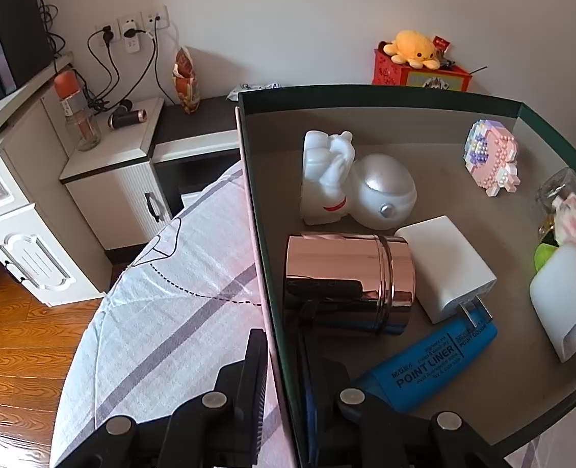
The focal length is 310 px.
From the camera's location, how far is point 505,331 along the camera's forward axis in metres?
0.140

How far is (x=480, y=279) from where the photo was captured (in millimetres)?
135

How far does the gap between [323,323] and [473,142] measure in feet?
0.653

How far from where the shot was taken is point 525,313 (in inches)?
5.74

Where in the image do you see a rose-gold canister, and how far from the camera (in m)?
(349, 284), 0.120 m

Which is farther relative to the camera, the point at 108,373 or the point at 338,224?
the point at 338,224

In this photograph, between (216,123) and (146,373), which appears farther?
(216,123)

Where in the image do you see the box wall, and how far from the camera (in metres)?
(285, 355), 0.089 metres

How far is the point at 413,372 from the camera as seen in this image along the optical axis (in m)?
0.118

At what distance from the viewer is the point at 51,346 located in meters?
0.833

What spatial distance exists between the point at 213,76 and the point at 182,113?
18.7 cm

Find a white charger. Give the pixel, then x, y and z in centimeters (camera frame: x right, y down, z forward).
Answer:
[446,268], at (7.9, 1.6, 14.1)

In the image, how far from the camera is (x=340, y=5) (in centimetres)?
89.4

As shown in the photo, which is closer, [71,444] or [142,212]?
[71,444]

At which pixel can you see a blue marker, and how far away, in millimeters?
(428, 365), 120 millimeters

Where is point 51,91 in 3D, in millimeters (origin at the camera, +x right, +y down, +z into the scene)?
(-688, -440, 660)

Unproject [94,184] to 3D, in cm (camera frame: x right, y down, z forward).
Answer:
(-57.0, -15.6, 79.5)

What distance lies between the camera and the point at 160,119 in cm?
97.4

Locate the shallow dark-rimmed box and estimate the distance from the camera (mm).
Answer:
[388,93], 220 mm

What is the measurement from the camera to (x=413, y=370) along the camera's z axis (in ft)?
0.388

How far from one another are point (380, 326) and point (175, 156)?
2.716 ft

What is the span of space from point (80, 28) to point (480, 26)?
1.575 metres
